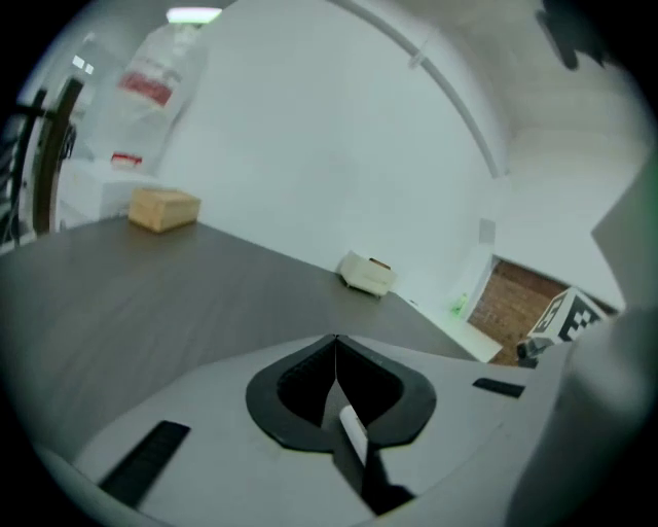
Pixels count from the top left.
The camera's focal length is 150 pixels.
Prompt: Give me the direct distance from the surface at (346, 126) to the surface at (297, 265).
Response: 0.611 m.

Prompt: Which object lies further away from the lens, the surface at (455, 305) or the surface at (346, 126)?
Response: The surface at (455, 305).

Prompt: Need to know if the surface at (197, 291) is further from the camera than the surface at (209, 319).
Response: Yes.

Prompt: What is the distance between the camera and the surface at (297, 265)?
Response: 0.583 m.

Prompt: camera to the surface at (474, 293) longer than camera to the surface at (433, 239)?
Response: Yes.

Prompt: how far between the surface at (197, 291) and the surface at (209, 319)
Response: 0.065 m.

